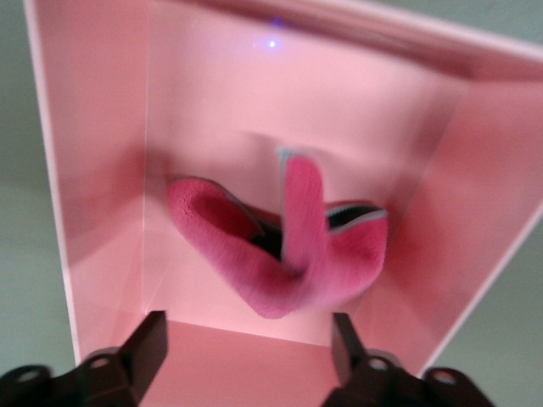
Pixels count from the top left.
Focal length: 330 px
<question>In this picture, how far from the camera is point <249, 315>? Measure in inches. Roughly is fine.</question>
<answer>about 14 in</answer>
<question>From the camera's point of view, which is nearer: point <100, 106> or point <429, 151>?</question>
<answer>point <100, 106></answer>
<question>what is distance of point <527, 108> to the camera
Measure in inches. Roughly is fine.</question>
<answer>about 7 in</answer>
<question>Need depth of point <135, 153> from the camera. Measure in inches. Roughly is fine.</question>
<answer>about 10 in</answer>
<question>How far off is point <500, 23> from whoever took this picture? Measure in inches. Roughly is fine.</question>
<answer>about 8 in</answer>
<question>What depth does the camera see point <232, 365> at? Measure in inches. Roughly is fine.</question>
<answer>about 13 in</answer>
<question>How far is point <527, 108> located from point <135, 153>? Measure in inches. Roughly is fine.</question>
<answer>about 10 in</answer>
